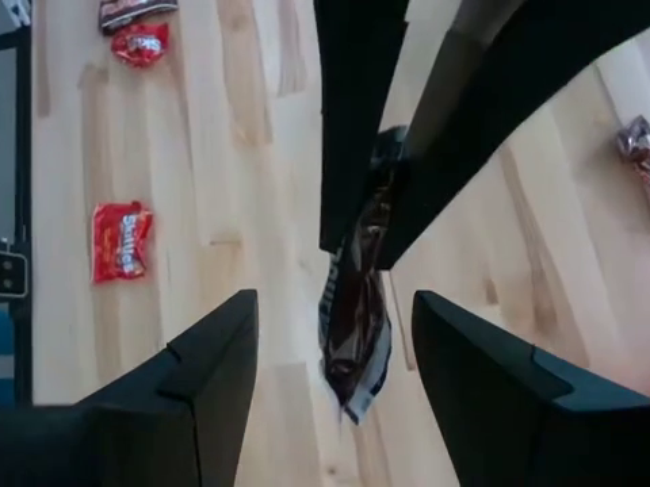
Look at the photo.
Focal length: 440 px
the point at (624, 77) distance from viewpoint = 412 millimeters.
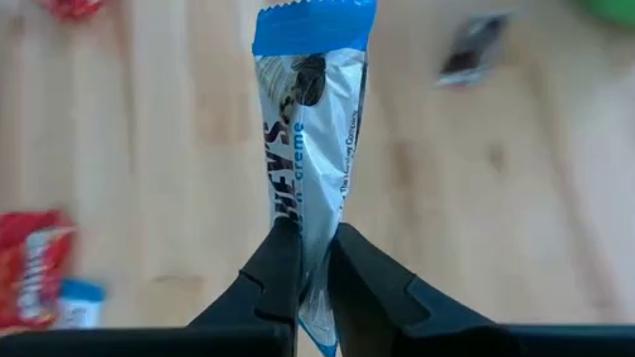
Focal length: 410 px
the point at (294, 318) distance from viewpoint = 62 millimeters.
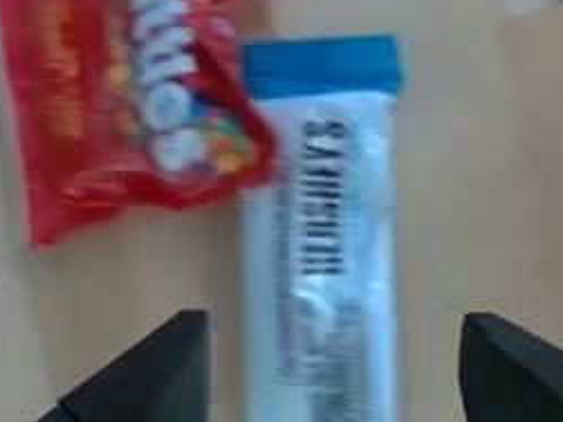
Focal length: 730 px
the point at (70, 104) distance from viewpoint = 158 millimeters.
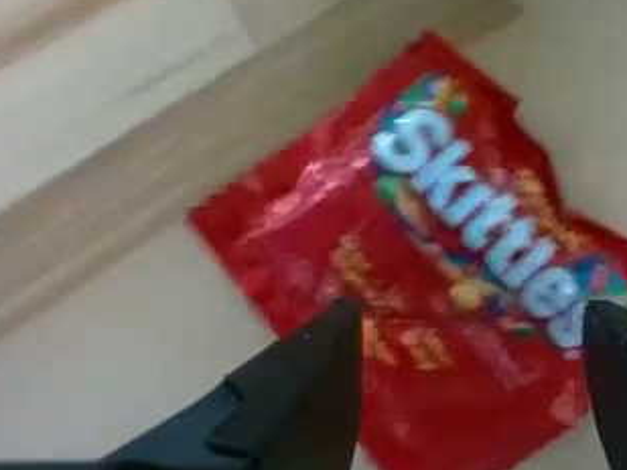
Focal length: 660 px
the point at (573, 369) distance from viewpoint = 124 millimeters.
